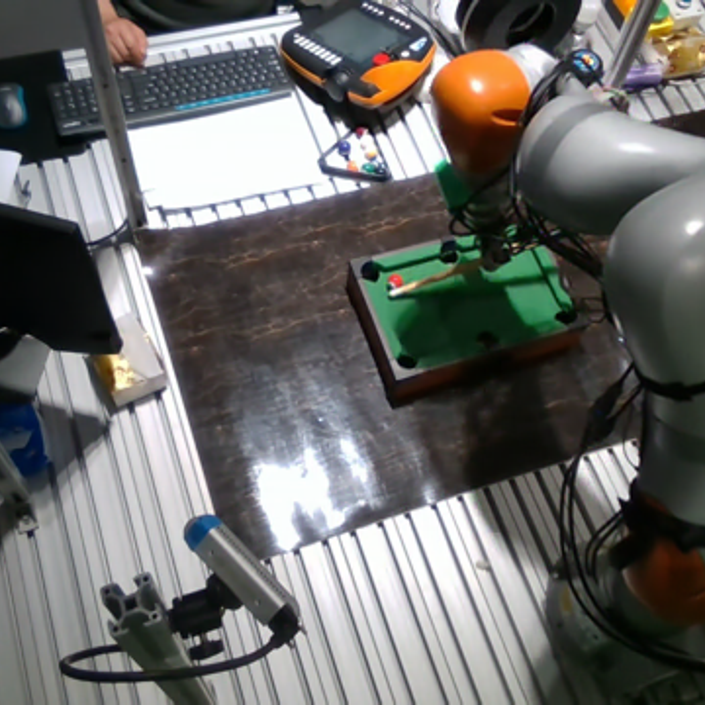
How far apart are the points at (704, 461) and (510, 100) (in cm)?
46.9
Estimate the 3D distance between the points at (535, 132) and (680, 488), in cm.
40.5
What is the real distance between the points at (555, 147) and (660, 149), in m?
0.108
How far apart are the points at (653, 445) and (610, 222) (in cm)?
23.9
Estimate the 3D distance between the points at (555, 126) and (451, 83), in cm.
16.9
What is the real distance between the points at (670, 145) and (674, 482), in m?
0.342
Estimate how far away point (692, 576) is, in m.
0.934
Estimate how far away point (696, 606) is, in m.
0.948
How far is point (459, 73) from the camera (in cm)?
104.9
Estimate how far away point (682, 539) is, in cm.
92.4
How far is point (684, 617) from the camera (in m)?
0.957
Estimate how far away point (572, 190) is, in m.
0.915
